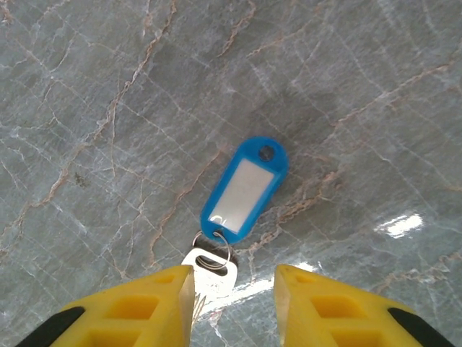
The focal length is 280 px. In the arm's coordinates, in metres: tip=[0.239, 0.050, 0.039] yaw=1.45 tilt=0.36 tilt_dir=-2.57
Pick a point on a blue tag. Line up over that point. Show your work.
Blue tag: pixel (244, 186)
Where the gripper would land: (250, 243)
Gap right in the image ≈ -0.002 m
Gap up in the image ≈ 0.026 m
Image right, in the arm's axes = (cos(yaw), sin(yaw)) = (cos(1.45), sin(1.45)) = (0.121, 0.993)
Image up, in the arm's axes = (-sin(yaw), cos(yaw)) = (-0.993, 0.121)
Move = gap right * image right + gap up * image up = -0.002 * (0.121, 0.993) + 0.026 * (-0.993, 0.121) = (-0.026, 0.001) m
Goal = tip + move = (0.239, 0.050) + (-0.026, 0.001) = (0.213, 0.051) m
Distance to move = sqrt((-0.026)^2 + 0.001^2) = 0.026 m
Lined up before the move (within 0.02 m)? 0.026 >= 0.02, so no
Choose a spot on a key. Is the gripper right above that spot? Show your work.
Key: pixel (209, 266)
Where the gripper would land: (250, 243)
Gap right in the image ≈ -0.018 m
Gap up in the image ≈ -0.011 m
Image right, in the arm's axes = (cos(yaw), sin(yaw)) = (cos(1.45), sin(1.45)) = (0.121, 0.993)
Image up, in the arm's axes = (-sin(yaw), cos(yaw)) = (-0.993, 0.121)
Move = gap right * image right + gap up * image up = -0.018 * (0.121, 0.993) + (-0.011) * (-0.993, 0.121) = (0.009, -0.019) m
Goal = tip + move = (0.239, 0.050) + (0.009, -0.019) = (0.248, 0.031) m
Distance to move = sqrt(0.009^2 + (-0.019)^2) = 0.021 m
Lined up (within 0.02 m)? 0.021 >= 0.02, so no
